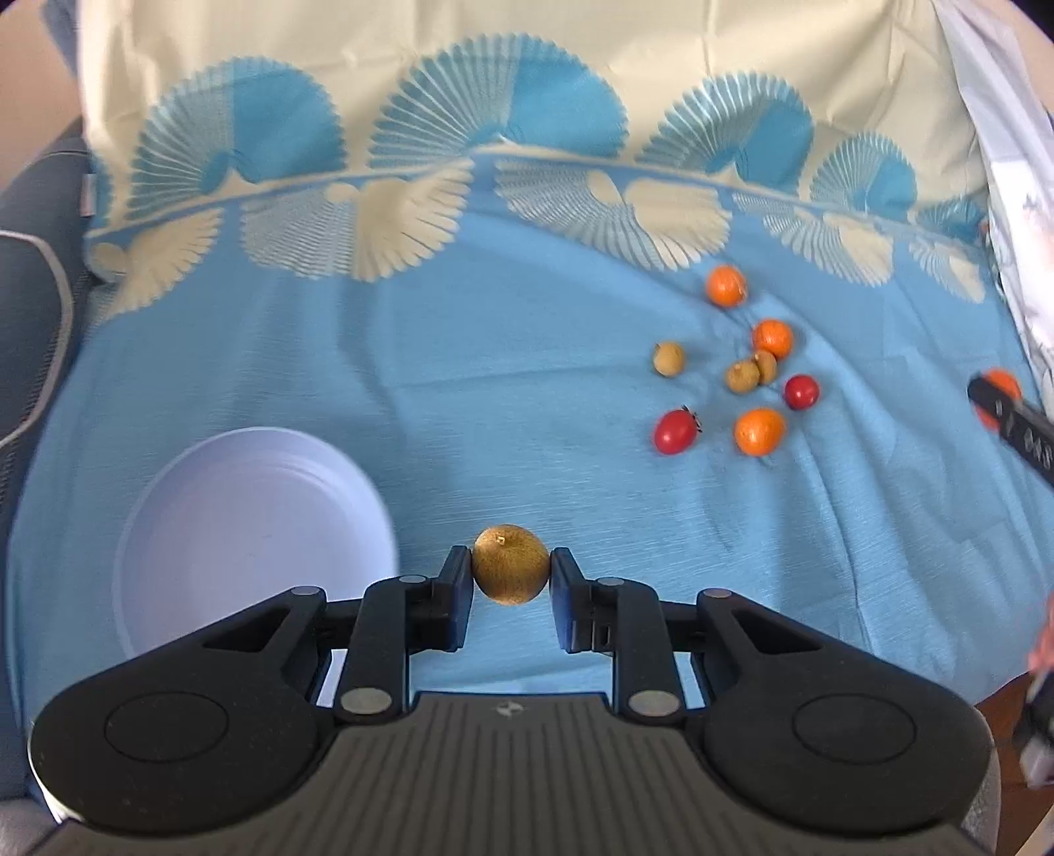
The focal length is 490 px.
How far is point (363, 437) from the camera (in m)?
0.320
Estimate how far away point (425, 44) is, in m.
0.356
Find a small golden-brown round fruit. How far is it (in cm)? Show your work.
Location: (510, 560)
Opposite edges: (510, 525), (510, 604)
Size in the image = 604 − 525 = 79 px
Physical size ≈ 2.2 cm
Depth = focal length × physical size / size in the image = 490 × 2.2 / 79 = 13.6 cm
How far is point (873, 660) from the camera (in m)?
0.059
